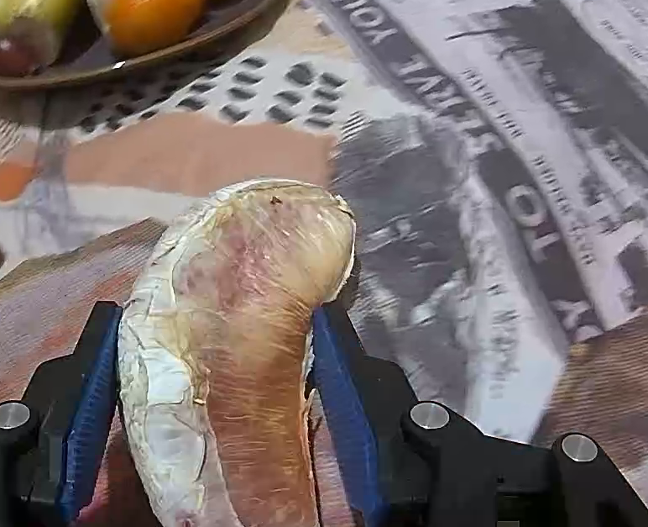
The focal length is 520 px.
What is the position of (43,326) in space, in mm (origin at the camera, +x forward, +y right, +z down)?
(147, -87, 22)

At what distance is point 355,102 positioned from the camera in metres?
0.199

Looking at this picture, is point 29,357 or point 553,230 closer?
point 29,357

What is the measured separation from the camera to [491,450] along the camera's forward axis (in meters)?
0.078

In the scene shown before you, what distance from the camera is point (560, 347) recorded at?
0.495 ft

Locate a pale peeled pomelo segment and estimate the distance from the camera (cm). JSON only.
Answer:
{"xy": [238, 358], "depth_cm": 11.2}

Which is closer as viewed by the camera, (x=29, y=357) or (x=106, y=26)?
(x=29, y=357)

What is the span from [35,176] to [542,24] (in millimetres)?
261

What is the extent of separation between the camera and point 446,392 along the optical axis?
13.6 centimetres

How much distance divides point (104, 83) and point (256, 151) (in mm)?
100

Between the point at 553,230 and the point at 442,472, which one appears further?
the point at 553,230

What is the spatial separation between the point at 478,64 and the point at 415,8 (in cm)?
5.0

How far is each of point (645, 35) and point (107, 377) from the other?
314 millimetres

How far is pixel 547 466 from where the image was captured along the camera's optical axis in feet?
0.260

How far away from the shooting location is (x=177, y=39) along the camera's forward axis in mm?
208

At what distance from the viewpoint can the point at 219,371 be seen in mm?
107

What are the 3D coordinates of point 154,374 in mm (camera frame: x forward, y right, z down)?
(99, -33, 23)

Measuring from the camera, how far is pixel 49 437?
71 millimetres
